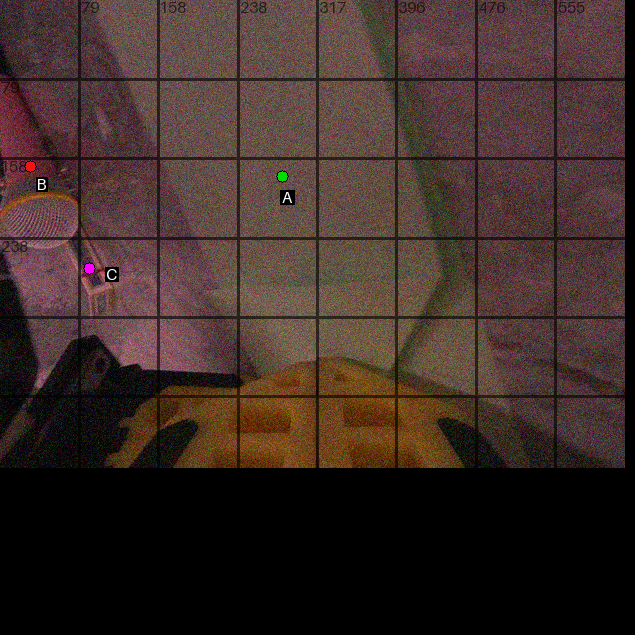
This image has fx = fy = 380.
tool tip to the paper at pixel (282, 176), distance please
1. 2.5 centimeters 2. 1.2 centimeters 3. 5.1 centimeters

3

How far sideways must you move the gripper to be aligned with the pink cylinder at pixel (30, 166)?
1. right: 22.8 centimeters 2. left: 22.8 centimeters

2

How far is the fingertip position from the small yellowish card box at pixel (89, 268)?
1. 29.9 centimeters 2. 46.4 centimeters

1

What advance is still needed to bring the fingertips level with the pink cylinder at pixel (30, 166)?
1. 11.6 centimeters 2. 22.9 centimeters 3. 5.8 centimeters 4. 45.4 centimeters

2

